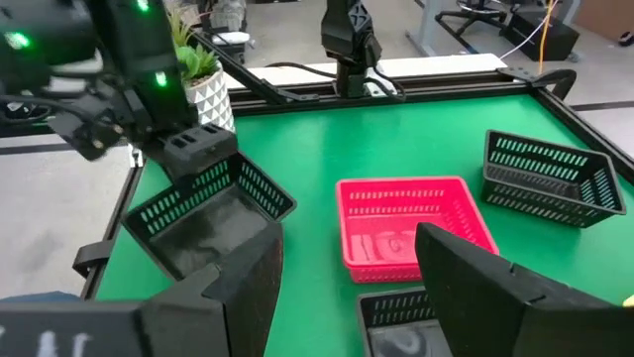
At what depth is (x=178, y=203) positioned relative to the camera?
1.300 feet

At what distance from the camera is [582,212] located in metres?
0.38

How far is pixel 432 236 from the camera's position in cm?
9.3

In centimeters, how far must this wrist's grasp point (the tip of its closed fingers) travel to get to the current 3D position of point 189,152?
19.1

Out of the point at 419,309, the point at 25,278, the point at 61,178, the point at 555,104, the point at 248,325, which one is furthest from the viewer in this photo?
the point at 61,178

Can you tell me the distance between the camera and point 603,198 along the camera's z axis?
0.39 m

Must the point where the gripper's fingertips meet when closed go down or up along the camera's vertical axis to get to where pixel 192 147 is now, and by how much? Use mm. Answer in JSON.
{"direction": "up", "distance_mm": 45}

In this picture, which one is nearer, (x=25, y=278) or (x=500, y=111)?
(x=500, y=111)

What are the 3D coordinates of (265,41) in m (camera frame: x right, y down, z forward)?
(-0.429, -1.140, 2.631)

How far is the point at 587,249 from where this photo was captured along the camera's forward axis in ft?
1.26

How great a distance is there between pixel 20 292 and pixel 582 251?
1649mm

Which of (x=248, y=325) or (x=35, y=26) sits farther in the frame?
(x=35, y=26)

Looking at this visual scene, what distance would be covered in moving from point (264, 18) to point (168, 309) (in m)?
3.34

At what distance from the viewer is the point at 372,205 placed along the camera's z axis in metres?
0.40

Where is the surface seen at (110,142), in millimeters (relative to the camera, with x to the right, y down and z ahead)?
(-175, -32, 268)

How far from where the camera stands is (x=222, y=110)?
46.4 cm

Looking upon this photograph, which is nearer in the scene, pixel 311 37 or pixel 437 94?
pixel 437 94

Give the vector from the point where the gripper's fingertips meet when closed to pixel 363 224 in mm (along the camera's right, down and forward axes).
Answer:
(45, 37, 293)

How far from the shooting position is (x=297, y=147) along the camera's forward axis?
51.6cm

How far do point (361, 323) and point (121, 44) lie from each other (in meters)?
0.30

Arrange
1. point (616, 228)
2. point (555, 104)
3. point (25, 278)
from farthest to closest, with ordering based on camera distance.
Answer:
point (25, 278), point (555, 104), point (616, 228)

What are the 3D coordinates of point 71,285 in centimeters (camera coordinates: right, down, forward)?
(-92.1, 39.2, 118.8)

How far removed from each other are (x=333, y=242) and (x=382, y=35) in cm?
272.3

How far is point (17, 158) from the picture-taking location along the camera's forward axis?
167.2 centimetres

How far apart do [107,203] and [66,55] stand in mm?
1473

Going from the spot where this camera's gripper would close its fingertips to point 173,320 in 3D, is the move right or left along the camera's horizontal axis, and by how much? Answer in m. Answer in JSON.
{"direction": "left", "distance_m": 0.029}

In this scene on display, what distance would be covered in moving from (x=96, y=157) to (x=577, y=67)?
3.08 meters
